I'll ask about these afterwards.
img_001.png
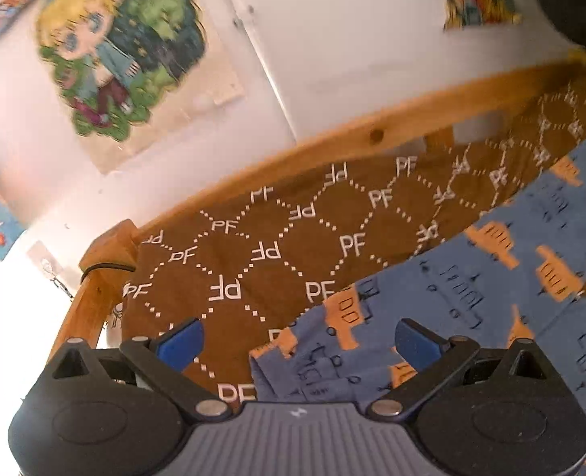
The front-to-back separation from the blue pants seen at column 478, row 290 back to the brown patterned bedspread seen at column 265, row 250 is 0.069 m.
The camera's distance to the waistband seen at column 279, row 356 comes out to 0.197 m.
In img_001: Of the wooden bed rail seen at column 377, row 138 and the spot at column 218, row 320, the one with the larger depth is the wooden bed rail seen at column 377, row 138.
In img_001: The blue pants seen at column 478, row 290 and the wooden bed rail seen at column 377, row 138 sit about 0.244 m from each other.
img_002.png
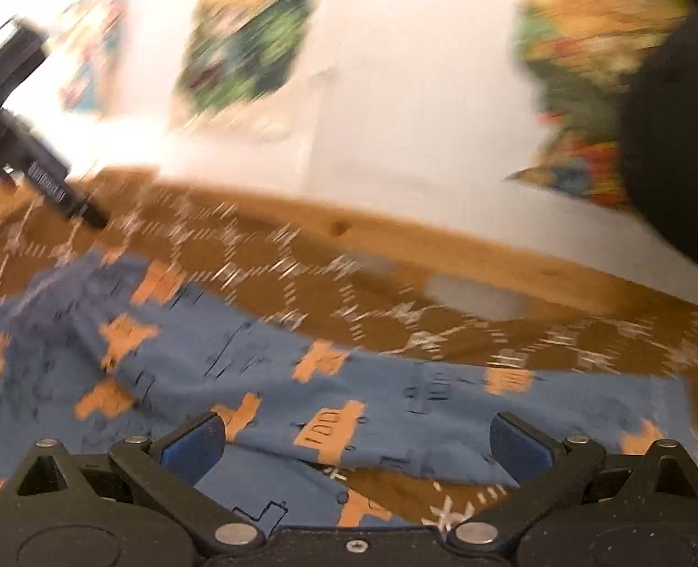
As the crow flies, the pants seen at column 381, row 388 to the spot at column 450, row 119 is 0.393 m.
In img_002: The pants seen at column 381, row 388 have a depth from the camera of 0.376 m.
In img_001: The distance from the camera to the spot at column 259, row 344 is 0.217 m.
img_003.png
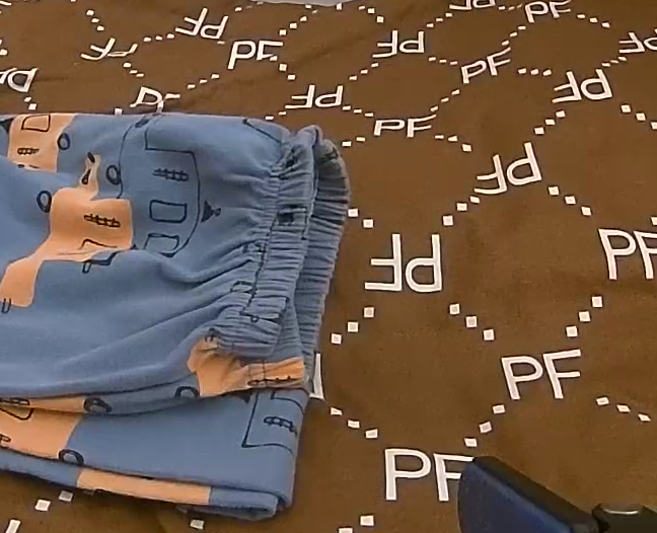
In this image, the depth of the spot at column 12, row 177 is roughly 0.318 m.
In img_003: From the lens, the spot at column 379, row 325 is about 0.309 m away.
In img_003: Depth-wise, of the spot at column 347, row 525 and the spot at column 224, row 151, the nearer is the spot at column 347, row 525.
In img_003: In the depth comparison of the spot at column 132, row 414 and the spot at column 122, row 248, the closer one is the spot at column 132, row 414.
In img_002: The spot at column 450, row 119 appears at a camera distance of 0.544 m.
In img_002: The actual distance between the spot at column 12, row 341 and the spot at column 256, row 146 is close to 0.482 m.
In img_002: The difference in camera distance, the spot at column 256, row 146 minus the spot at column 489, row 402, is 0.312 m.
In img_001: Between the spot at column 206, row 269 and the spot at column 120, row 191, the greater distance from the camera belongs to the spot at column 120, row 191.
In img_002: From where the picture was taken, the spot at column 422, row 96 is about 0.548 m away.
